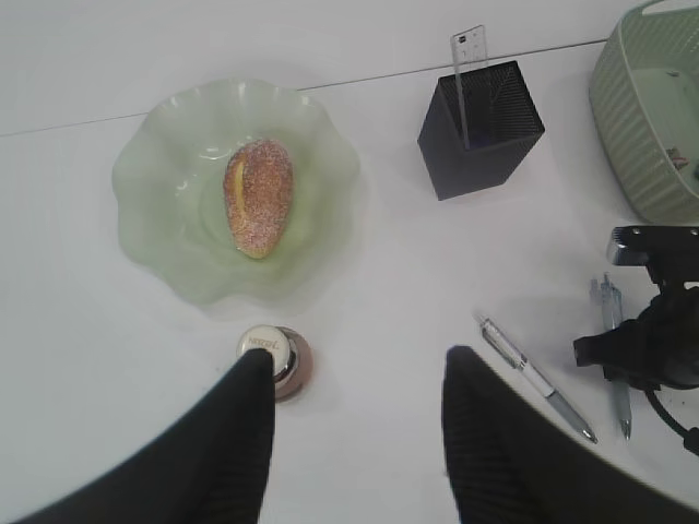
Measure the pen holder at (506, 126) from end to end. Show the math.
Actual size ≈ 11.5 cm
Endpoints: (465, 73), (494, 185)
Size in pixels = √((494 - 465)² + (185 - 73)²) = 116 px
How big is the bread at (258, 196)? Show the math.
Actual size ≈ 10.9 cm
Endpoints: (258, 140), (258, 258)
Size in pixels = 258 - 140 = 118 px
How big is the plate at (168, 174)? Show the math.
Actual size ≈ 21.6 cm
Endpoints: (169, 284), (303, 95)
Size in pixels = √((303 - 169)² + (284 - 95)²) = 232 px
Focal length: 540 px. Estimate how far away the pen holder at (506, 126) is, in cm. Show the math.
Depth = focal length · actual size / size in pixels = 540 · 11.5 / 116 = 53.5 cm
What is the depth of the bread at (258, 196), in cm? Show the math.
Depth = focal length · actual size / size in pixels = 540 · 10.9 / 118 = 49.9 cm
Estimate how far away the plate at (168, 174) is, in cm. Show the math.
Depth = focal length · actual size / size in pixels = 540 · 21.6 / 232 = 50.3 cm
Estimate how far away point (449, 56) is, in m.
0.598
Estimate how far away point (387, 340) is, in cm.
50.0
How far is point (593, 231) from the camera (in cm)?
54.0
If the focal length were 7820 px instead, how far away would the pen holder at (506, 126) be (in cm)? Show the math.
Depth = focal length · actual size / size in pixels = 7820 · 11.5 / 116 = 775.3 cm
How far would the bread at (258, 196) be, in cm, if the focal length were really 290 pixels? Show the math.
Depth = focal length · actual size / size in pixels = 290 · 10.9 / 118 = 26.8 cm
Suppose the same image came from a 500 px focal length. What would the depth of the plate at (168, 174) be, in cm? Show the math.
Depth = focal length · actual size / size in pixels = 500 · 21.6 / 232 = 46.6 cm
